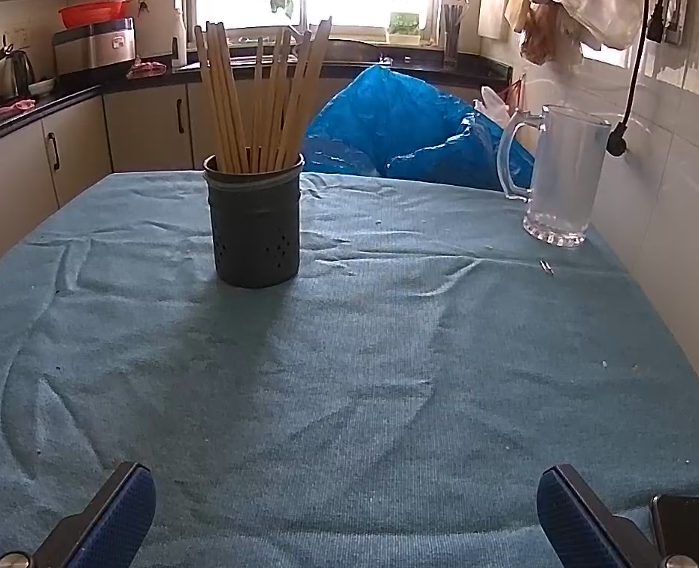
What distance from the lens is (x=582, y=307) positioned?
1.260 feet

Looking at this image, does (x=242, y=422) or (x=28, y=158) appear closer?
(x=242, y=422)

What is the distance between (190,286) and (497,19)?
1496 mm

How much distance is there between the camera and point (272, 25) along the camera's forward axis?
73.87 inches

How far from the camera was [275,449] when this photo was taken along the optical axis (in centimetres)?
24.4

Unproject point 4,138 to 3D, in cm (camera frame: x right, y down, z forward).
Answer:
(-95.8, -43.9, 98.4)

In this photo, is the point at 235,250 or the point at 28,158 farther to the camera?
the point at 28,158

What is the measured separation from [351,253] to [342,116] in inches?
18.26

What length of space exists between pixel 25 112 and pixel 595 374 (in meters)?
1.518

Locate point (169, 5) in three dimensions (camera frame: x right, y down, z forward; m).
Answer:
(-0.806, -1.298, 1.724)

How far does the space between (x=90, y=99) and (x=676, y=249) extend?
5.684 feet

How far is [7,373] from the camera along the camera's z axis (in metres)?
0.273

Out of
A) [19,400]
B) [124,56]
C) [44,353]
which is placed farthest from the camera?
[124,56]

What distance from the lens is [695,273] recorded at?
1.496 ft

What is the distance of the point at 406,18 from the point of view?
1.765m

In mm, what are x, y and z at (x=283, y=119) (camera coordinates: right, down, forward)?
(-58, -147, 389)

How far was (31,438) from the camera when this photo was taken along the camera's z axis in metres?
0.227

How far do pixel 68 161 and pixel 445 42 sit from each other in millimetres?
1503

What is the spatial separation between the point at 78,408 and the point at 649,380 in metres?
0.416

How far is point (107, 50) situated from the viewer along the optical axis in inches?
53.08

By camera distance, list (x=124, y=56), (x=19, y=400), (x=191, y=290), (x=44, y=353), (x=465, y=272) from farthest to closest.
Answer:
(x=124, y=56) → (x=465, y=272) → (x=191, y=290) → (x=44, y=353) → (x=19, y=400)

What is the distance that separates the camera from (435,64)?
166.0 centimetres
